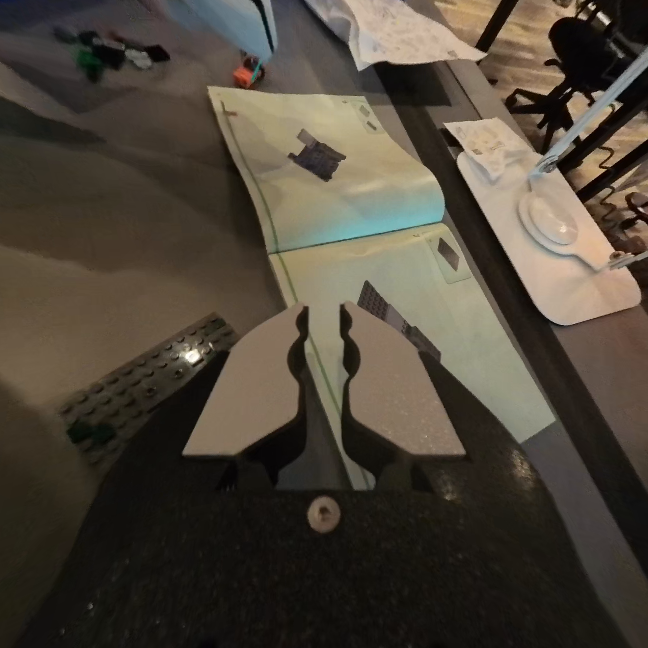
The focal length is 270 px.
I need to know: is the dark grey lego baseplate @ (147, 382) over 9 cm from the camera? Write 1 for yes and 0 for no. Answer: 1
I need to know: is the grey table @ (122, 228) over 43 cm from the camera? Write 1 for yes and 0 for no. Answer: 0
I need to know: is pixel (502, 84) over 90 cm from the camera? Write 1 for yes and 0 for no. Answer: 1
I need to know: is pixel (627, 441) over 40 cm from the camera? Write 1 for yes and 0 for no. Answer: 0
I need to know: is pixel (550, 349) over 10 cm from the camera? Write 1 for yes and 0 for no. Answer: 1
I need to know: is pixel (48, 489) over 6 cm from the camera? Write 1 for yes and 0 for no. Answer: 1
